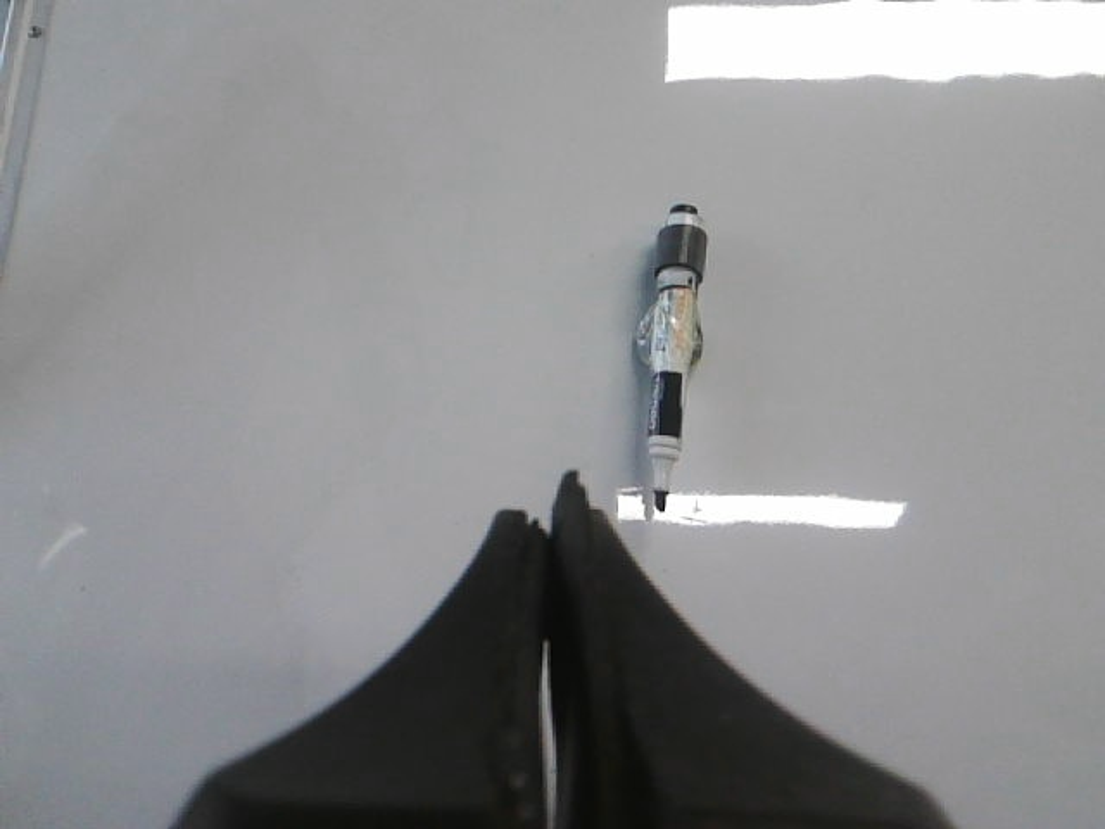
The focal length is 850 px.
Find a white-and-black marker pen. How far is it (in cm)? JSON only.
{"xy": [669, 332], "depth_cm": 38.1}
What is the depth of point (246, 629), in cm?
36.3
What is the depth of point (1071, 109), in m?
0.43
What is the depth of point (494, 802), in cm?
5.2
